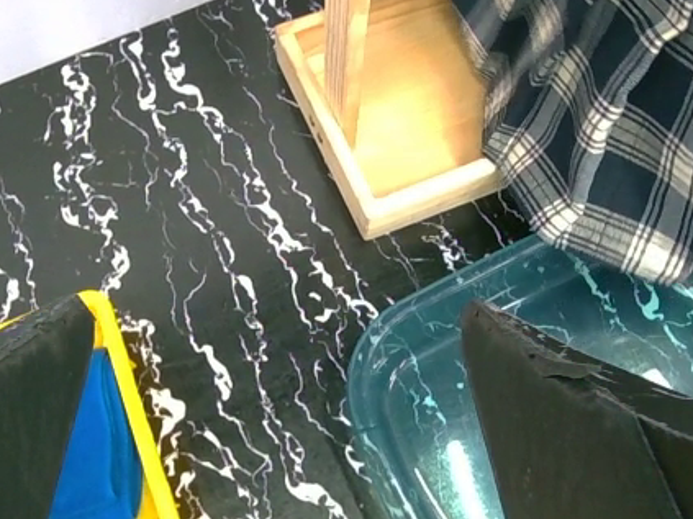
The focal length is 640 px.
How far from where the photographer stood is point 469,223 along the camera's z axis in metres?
0.627

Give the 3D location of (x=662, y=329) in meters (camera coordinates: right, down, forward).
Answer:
(0.279, 0.062, 0.595)

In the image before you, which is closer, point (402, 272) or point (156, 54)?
point (402, 272)

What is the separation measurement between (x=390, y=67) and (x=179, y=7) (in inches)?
9.97

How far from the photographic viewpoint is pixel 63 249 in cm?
60.2

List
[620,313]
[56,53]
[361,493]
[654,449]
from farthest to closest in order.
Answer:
1. [56,53]
2. [620,313]
3. [361,493]
4. [654,449]

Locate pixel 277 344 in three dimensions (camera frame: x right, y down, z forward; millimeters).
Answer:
(-63, 77, 577)

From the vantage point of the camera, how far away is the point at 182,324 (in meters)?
0.580

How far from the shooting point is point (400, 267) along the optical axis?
60.8cm

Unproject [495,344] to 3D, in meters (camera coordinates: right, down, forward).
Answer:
(0.030, 0.017, 0.133)

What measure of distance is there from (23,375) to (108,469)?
0.431m

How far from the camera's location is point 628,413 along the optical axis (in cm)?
8.7

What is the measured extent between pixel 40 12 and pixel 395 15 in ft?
1.230

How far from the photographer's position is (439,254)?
0.614 meters

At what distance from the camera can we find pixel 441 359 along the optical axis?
575 mm

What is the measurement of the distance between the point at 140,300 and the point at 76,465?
159 millimetres

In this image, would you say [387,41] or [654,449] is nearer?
[654,449]

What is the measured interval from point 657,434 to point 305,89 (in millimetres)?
573

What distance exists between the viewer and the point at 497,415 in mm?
132

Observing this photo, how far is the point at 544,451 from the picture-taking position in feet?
0.360

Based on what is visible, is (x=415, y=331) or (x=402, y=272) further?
(x=402, y=272)

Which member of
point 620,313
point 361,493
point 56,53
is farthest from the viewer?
point 56,53

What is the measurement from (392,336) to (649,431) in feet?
1.434
